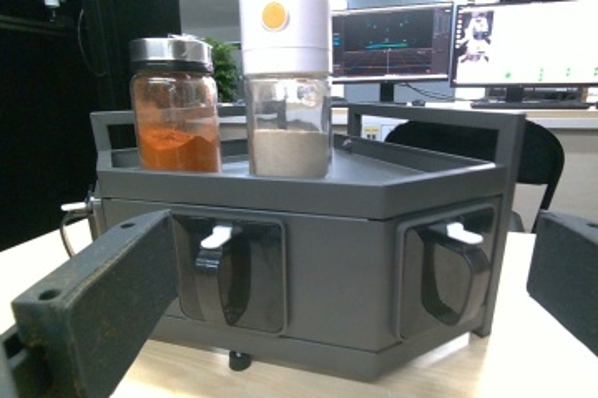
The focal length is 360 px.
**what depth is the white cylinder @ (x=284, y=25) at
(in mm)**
226 millimetres.

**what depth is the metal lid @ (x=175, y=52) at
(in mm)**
253 millimetres.

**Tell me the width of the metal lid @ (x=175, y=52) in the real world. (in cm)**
2.3 centimetres.

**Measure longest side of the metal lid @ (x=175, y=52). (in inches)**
2.2 inches.

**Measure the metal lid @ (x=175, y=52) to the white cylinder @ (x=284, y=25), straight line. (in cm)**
8.4 centimetres.

